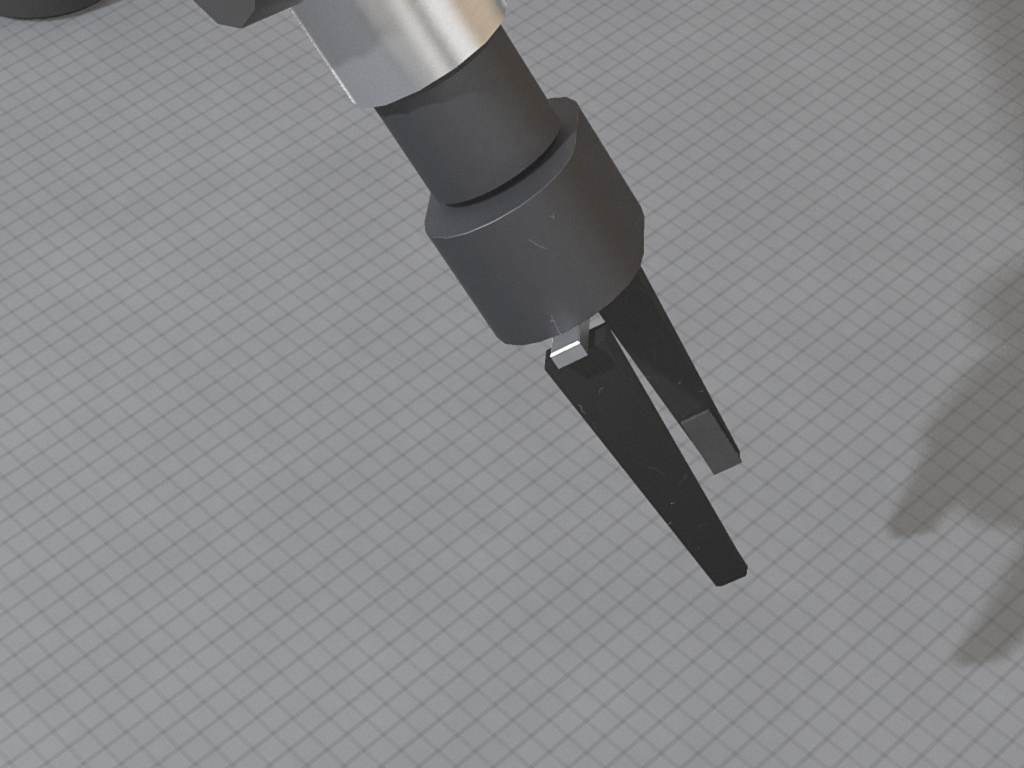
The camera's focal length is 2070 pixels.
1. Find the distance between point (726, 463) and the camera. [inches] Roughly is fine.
30
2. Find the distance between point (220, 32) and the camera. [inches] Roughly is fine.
42
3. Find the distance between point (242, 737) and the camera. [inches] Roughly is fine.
30
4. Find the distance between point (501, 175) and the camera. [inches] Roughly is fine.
25
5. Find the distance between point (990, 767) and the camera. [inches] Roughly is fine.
30
